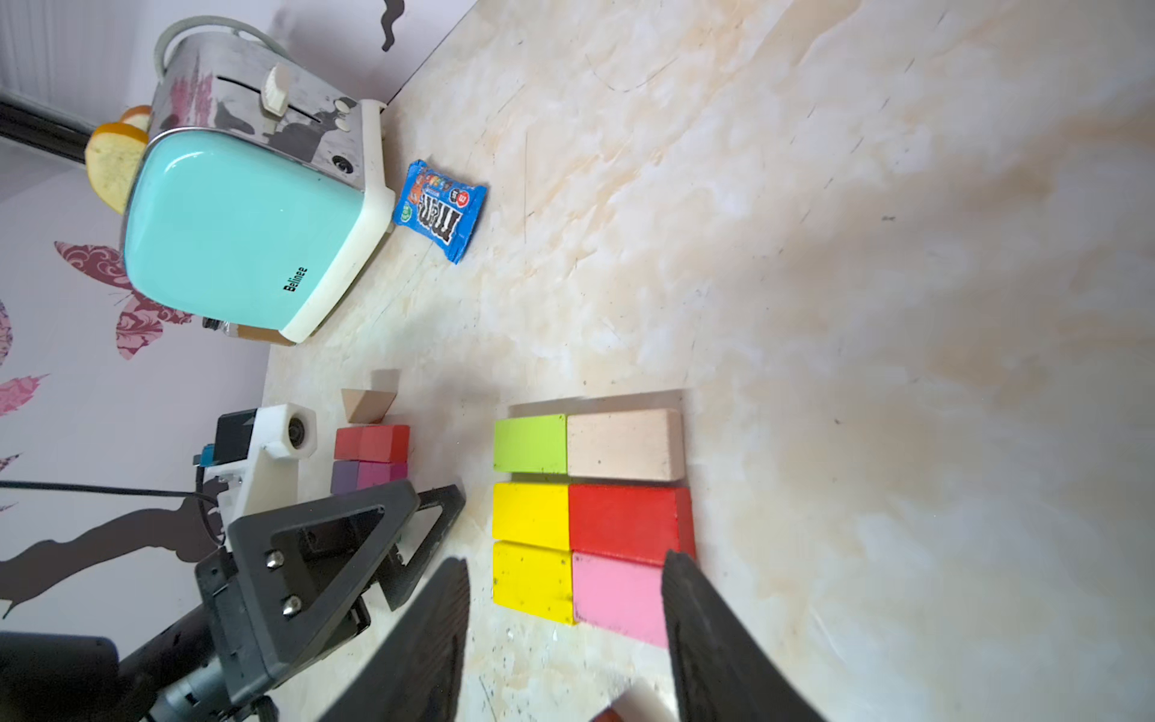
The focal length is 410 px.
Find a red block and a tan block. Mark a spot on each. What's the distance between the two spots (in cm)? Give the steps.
Red block: pixel (627, 522), depth ≈ 18.8 cm
Tan block: pixel (623, 444), depth ≈ 19.7 cm
Gap across the image ≈ 3.2 cm
Depth gap = 19.7 - 18.8 = 0.9 cm
Total distance = sqrt(gap across the image^2 + depth gap^2) = sqrt(3.2^2 + 0.9^2) = 3.3 cm
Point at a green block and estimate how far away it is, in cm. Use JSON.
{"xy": [527, 440], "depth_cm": 23.9}
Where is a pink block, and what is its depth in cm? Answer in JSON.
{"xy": [615, 588], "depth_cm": 18.6}
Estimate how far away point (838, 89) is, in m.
0.173
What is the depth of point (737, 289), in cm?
18.7
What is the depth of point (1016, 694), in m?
0.116
